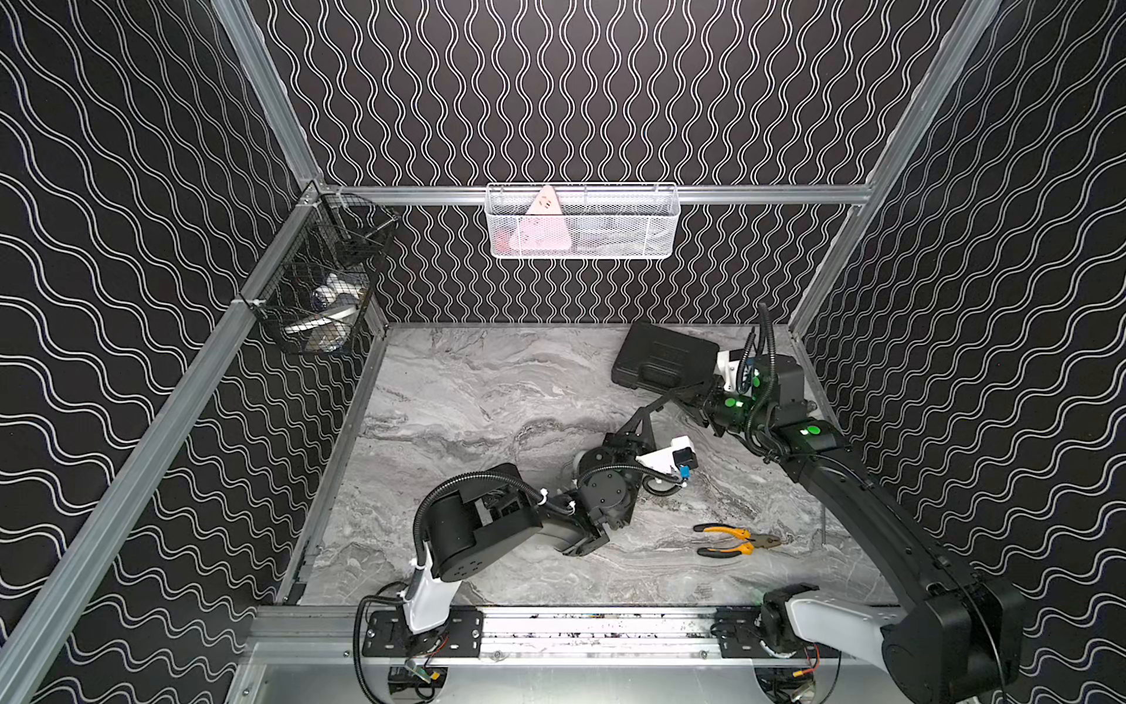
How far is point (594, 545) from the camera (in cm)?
68.4
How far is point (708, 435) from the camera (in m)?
1.01
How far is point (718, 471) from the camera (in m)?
0.96
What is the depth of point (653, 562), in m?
0.84
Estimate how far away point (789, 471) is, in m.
0.58
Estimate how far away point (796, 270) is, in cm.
112.4
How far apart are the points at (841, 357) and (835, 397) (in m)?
0.10
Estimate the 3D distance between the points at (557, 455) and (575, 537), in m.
0.35
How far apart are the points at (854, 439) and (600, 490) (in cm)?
73.9
